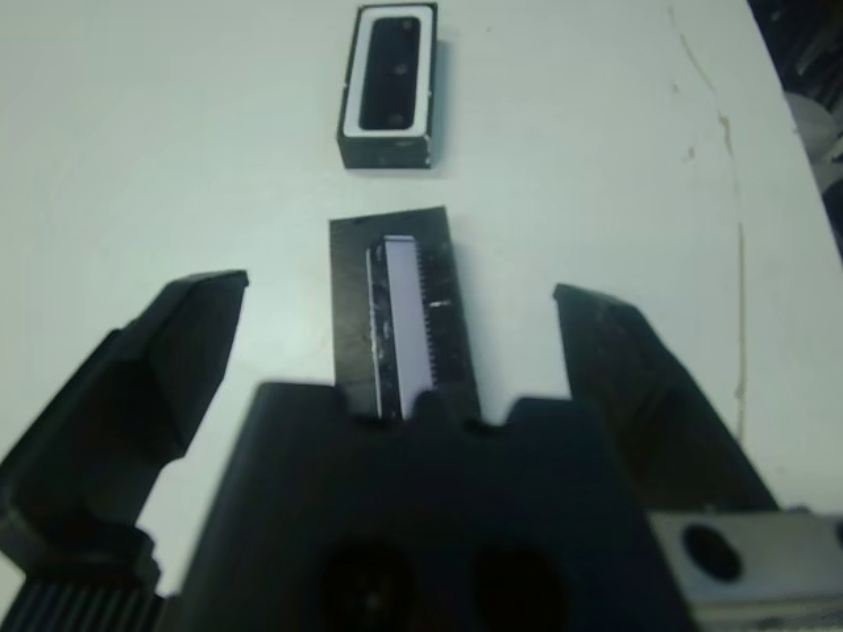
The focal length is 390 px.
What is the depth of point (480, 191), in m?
0.21
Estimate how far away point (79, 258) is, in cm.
21.6
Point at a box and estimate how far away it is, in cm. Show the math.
Position in the image: (385, 128)
Opposite edges: (346, 84), (432, 87)
Apparent size = √((432 − 346)² + (87 − 84)²) = 86 px
Actual size ≈ 4.8 cm
Distance from the camera = focal length × actual size / apparent size = 390 × 4.8 / 86 = 21.8 cm
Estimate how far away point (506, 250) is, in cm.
19.3
